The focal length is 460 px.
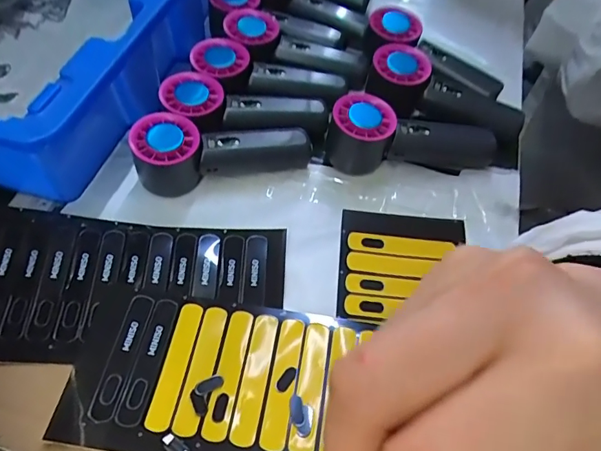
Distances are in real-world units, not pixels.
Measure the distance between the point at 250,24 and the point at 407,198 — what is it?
0.793 feet

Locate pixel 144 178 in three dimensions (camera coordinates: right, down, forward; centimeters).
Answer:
(-13.8, -4.1, 40.9)

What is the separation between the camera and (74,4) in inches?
22.95

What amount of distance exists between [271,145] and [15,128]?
0.195 m

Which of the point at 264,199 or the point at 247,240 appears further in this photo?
the point at 264,199

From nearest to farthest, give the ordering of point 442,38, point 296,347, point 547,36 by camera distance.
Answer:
1. point 296,347
2. point 442,38
3. point 547,36

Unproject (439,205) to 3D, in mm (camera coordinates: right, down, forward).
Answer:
(125, -18, 418)

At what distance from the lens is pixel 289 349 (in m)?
0.337

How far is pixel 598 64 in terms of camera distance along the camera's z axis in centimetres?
48.6

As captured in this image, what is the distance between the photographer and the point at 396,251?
393 mm

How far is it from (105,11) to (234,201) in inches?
13.06

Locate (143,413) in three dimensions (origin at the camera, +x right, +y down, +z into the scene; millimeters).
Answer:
(-106, 127, 311)

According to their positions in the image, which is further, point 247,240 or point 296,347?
point 247,240

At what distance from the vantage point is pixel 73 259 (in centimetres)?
36.8

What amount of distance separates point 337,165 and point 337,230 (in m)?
0.074

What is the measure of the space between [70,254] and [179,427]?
164mm

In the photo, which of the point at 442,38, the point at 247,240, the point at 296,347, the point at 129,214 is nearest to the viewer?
the point at 296,347

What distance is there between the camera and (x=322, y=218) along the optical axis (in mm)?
407

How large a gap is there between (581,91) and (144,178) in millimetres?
461

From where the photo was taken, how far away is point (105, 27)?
54.2cm

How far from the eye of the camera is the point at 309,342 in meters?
0.339

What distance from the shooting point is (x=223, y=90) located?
1.398 ft
